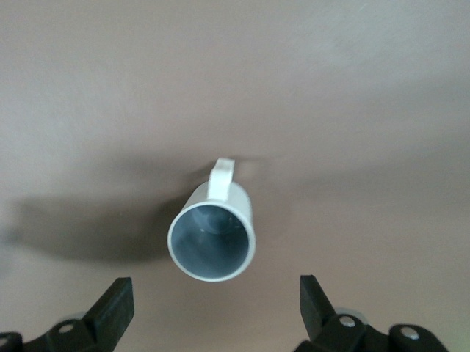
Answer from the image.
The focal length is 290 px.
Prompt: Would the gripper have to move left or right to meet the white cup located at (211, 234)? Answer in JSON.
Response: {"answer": "left"}

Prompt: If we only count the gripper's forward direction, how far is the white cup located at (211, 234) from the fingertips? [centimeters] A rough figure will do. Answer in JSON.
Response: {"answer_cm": 17}

